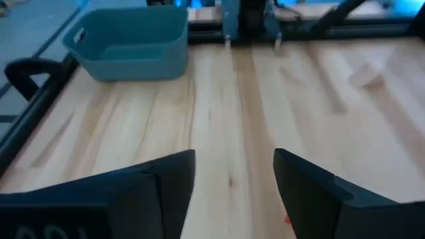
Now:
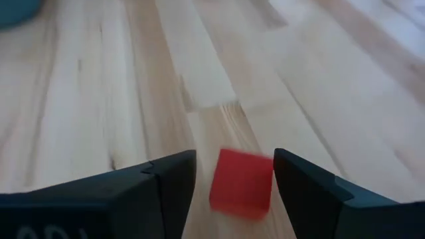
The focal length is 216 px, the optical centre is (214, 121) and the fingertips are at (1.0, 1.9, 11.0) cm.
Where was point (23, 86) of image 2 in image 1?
[177, 123]
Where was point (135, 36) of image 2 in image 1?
[243, 101]
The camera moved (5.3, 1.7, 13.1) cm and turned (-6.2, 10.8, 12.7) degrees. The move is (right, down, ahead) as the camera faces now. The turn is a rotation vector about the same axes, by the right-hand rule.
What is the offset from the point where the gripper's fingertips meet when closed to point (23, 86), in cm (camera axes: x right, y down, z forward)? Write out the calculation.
Match in image 1: (177, 123)
Lens distortion: small
Corrected for the turn = (177, 123) rotated by (6.2, -10.8, -12.7) degrees = (132, 112)
Parallax in x = 132 - 23 = 109 px
Pixels from centre = 132 - 214 = -82 px
Depth = (focal length × move right - pixels from centre × move ahead) / parallax = (216 × 5.3 - (-82) × 13.1) / 109 = (1144.8 - (-1074.2)) / 109 = 2219 / 109 = 20.4 cm
Right of the camera ≈ -18.3 cm
Down from the camera ≈ -3.4 cm
From the fingertips = (right, down, depth) - fingertips = (-18.3, -3.4, 20.4) - (1.0, 1.9, 11.0) = (-19.3, -5.3, 9.4) cm
Is that point where the fingertips would close? no
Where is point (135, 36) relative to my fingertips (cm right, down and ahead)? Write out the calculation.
Match in image 1: (243, 101)
Lens distortion: small
Corrected for the turn = (243, 101) rotated by (6.2, -10.8, -12.7) degrees = (195, 76)
Parallax in x = 195 - 135 = 60 px
Pixels from centre = 195 - 214 = -19 px
Depth = (focal length × move right - pixels from centre × move ahead) / parallax = (216 × 5.3 - (-19) × 13.1) / 60 = (1144.8 - (-248.9)) / 60 = 1393.7 / 60 = 23.2 cm
Right of the camera = (x - centre x) × depth / focal length = (135 - 214) × 23.2 / 216 = -8.5 cm
Down from the camera = (y - centre y) × depth / focal length = (36 - 121) × 23.2 / 216 = -9.1 cm
From the fingertips = (right, down, depth) - fingertips = (-8.5, -9.1, 23.2) - (1.0, 1.9, 11.0) = (-9.5, -11.0, 12.2) cm
Is that point where the fingertips would close? no
